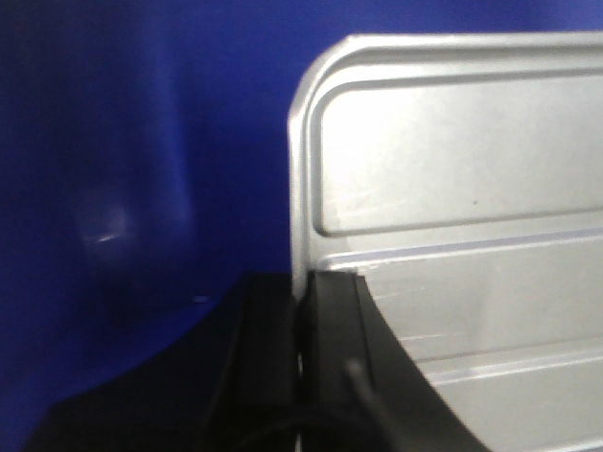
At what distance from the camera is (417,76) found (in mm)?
117

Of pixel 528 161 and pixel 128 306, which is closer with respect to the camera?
pixel 528 161

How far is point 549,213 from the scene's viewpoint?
0.471 feet

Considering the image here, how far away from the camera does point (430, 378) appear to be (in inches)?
5.95

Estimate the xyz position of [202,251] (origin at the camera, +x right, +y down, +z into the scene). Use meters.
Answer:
(-0.055, 0.014, 0.266)

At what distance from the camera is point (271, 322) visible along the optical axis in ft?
0.313

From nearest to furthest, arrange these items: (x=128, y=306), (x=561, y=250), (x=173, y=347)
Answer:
1. (x=173, y=347)
2. (x=561, y=250)
3. (x=128, y=306)

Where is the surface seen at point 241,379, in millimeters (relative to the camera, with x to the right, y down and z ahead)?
(-10, 25, 78)

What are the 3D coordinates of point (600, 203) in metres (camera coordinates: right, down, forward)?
(0.090, -0.007, 0.145)

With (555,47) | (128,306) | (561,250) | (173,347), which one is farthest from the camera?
(128,306)

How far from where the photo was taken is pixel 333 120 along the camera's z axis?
0.383 ft

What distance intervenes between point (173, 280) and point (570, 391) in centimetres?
19.3

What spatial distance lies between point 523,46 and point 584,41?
0.017m

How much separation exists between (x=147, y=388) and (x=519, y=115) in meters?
0.116

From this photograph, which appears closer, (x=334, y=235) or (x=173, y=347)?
(x=173, y=347)

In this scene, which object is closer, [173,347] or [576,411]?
[173,347]

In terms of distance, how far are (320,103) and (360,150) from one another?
18 millimetres

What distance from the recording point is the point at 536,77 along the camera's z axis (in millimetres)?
128

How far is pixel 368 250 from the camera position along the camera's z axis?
13.7 centimetres

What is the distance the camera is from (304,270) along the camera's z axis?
0.115 metres

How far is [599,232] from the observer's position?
14.7 cm

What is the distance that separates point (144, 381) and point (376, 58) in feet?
0.279

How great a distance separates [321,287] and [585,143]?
0.090 m
